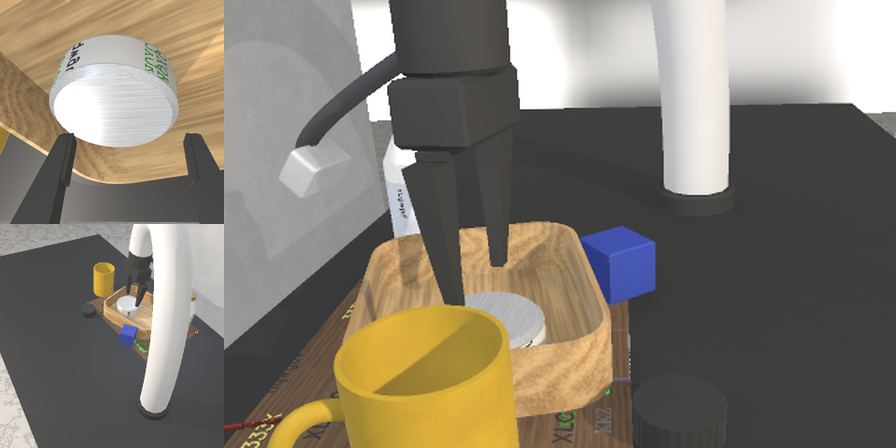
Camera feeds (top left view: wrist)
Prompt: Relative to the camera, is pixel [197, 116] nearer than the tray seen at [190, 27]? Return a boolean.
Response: false

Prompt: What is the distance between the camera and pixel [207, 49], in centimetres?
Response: 14.2 centimetres

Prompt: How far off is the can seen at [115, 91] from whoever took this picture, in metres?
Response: 0.130 metres

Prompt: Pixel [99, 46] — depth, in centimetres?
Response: 13.1 centimetres

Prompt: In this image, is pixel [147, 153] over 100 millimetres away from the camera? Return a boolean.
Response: true

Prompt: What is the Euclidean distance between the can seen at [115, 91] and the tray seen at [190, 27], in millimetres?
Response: 59 millimetres

